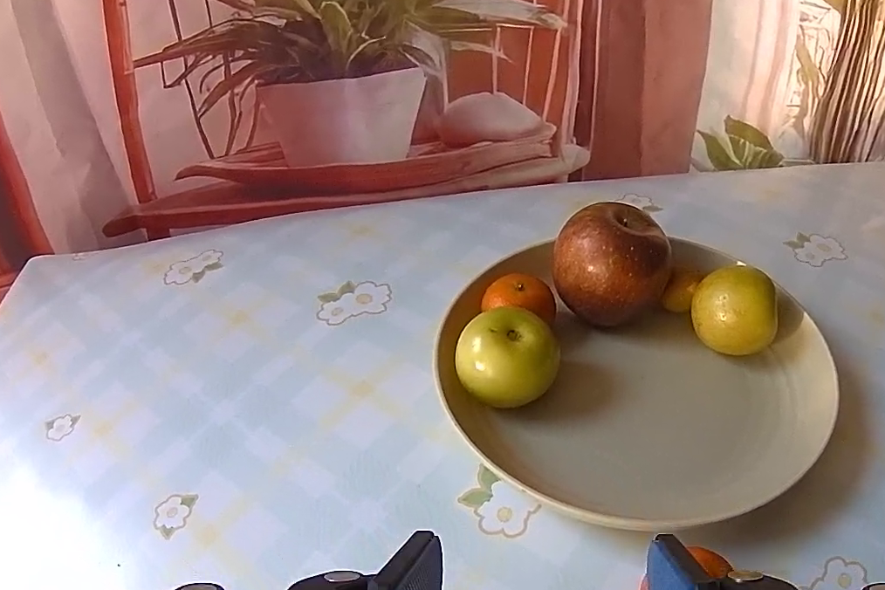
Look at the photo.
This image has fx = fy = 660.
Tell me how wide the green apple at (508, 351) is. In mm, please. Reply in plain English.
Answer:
Width-wise, the green apple at (508, 351) comes in at 46mm.
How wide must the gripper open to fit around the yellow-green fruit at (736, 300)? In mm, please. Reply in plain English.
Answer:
Edge to edge, the yellow-green fruit at (736, 300) spans 44mm.
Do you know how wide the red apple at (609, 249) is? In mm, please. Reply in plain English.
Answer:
The red apple at (609, 249) is roughly 63mm across.
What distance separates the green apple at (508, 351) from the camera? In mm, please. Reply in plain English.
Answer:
The camera sees the green apple at (508, 351) at a depth of 286mm.
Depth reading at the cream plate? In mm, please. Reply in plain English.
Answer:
The estimated depth of the cream plate from the camera is 304mm.
